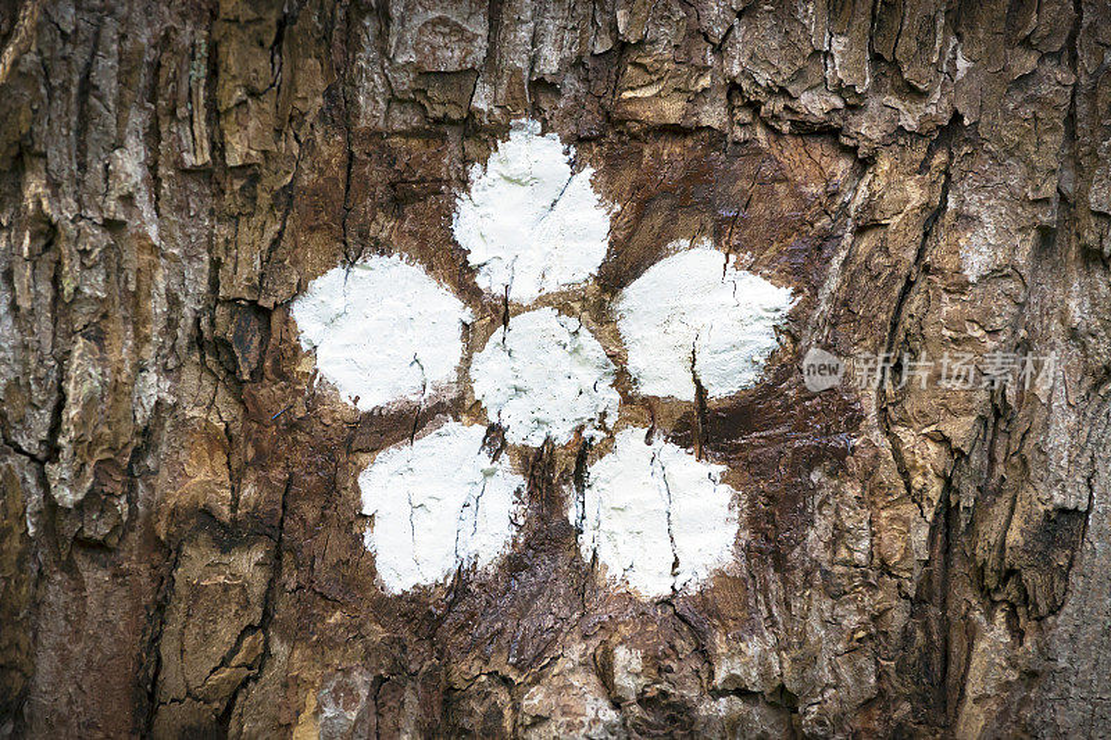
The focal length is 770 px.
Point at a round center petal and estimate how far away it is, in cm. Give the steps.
Pixel: (545, 379)
Endpoints: (479, 353), (617, 408)
Size in pixels = sqrt((617 - 479)^2 + (408 - 353)^2) = 149 px
Actual size: about 3.8 cm
Depth = focal length * actual size / size in pixels = 770 * 3.8 / 149 = 19.6 cm
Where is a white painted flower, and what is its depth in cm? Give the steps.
Pixel: (542, 381)
Endpoints: (300, 297), (733, 493)
Size in pixels = sqrt((733 - 300)^2 + (493 - 297)^2) = 475 px
Actual size: about 12.0 cm
Depth = focal length * actual size / size in pixels = 770 * 12.0 / 475 = 19.5 cm
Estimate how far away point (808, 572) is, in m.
0.195
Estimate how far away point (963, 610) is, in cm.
19.4
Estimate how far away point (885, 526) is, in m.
0.193
